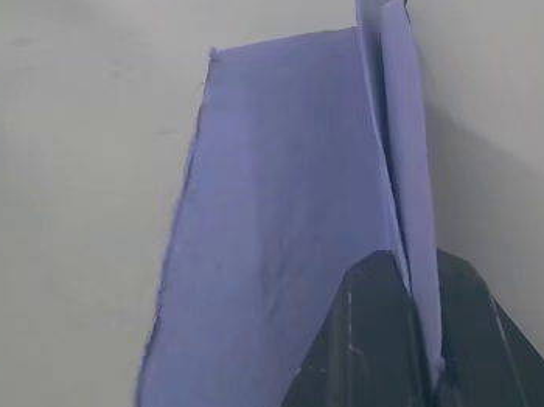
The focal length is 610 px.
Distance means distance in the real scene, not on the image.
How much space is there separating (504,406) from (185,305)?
6.4cm

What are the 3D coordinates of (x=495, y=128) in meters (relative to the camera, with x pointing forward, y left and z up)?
(0.118, -0.045, 0.015)

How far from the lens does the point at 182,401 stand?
0.335ft

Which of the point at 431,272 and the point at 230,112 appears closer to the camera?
the point at 431,272

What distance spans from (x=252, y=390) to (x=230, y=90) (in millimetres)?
73

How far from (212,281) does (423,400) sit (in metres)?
0.056

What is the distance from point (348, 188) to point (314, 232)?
0.42 inches

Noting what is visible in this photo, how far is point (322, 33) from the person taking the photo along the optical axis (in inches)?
5.97

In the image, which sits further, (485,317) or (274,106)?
(274,106)

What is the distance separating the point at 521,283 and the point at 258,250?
0.047 meters

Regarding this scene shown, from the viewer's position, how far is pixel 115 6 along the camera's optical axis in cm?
19.2

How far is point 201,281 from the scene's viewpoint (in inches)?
4.46

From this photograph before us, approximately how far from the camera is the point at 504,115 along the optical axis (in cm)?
11.9

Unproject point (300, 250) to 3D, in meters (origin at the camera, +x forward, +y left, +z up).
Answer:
(0.110, -0.005, -0.008)

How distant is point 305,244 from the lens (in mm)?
110

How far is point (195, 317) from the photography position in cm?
10.9

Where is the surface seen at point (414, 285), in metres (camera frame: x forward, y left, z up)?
(0.076, -0.018, -0.010)

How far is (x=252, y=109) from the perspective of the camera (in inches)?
5.37

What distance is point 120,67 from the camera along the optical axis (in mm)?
173
